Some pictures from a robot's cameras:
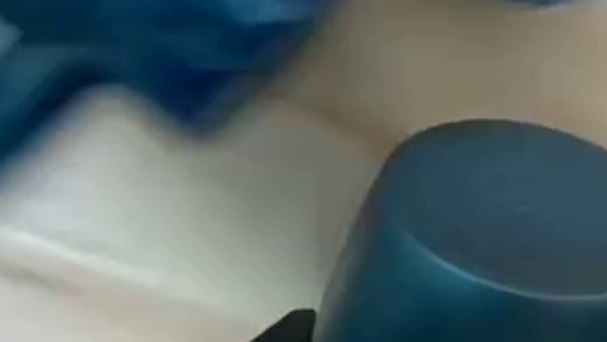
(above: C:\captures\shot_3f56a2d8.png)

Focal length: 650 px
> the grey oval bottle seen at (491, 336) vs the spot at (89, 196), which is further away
It would be the spot at (89, 196).
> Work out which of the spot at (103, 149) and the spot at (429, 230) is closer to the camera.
The spot at (429, 230) is closest.
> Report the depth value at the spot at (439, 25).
It's roughly 8.8 centimeters from the lens.
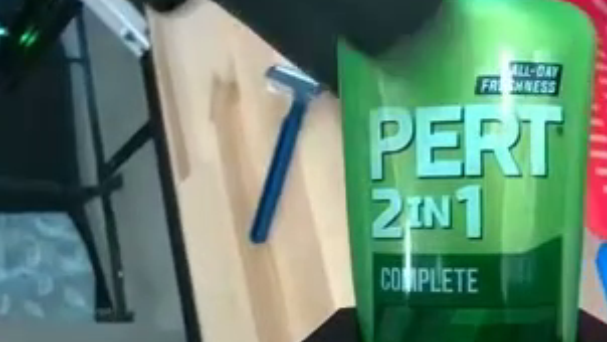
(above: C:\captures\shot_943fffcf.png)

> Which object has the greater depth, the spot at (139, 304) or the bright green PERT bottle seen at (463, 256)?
My answer is the spot at (139, 304).
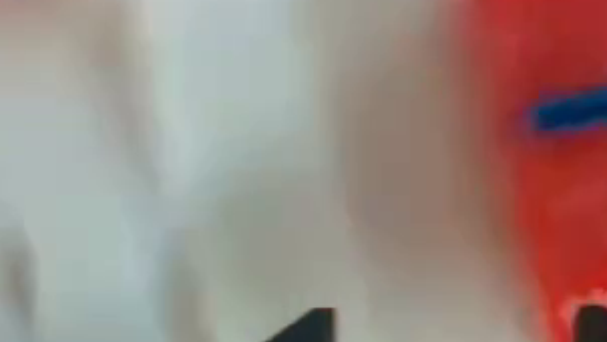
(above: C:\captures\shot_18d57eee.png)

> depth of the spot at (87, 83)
19.7 centimeters, roughly.
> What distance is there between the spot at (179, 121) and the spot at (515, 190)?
Estimated: 9.8 centimeters.
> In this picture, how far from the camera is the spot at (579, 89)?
18.5 centimeters, roughly.
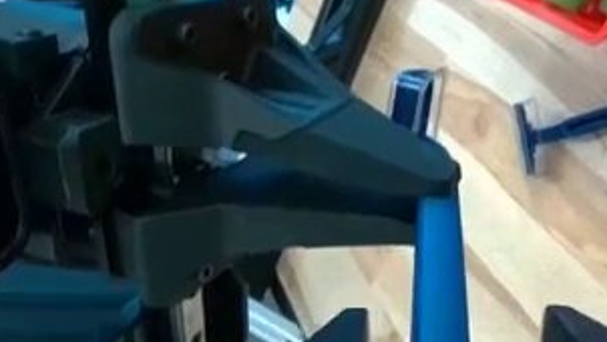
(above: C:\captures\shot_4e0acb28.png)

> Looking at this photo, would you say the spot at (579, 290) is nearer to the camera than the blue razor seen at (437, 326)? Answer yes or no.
No.
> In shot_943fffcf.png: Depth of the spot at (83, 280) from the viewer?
198.7 centimeters, roughly.
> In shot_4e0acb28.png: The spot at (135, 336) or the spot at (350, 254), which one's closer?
The spot at (135, 336) is nearer.
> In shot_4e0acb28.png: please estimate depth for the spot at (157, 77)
Around 16.0 centimeters.
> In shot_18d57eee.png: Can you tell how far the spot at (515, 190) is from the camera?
About 18.6 centimeters from the camera.
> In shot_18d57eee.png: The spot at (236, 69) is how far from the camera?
19.4 centimeters or so.
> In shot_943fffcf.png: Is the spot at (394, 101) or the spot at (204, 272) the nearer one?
Going with the spot at (394, 101).
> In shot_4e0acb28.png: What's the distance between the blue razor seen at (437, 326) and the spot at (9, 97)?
That's roughly 11.7 centimeters.
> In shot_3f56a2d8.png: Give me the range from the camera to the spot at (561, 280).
Depth: 6.6 centimeters.
